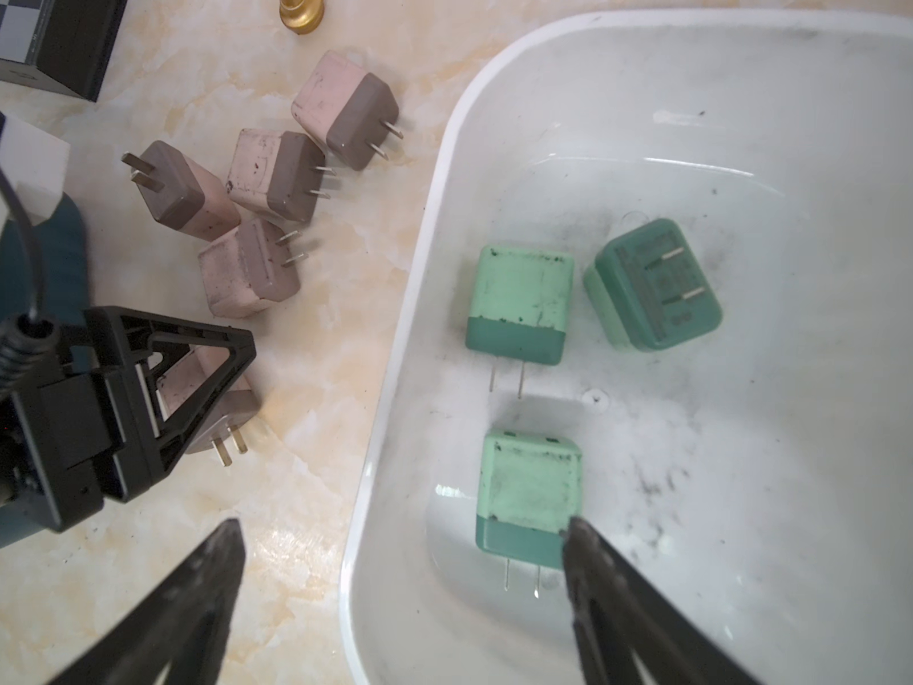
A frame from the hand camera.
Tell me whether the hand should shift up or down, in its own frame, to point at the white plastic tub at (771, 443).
down
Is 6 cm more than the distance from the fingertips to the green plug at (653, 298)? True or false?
false
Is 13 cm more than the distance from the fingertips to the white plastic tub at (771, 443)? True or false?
false
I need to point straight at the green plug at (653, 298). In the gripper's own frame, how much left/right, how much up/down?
right 8.7 cm, up 3.8 cm
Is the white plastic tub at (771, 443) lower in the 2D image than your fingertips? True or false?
false
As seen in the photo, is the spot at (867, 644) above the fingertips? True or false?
false
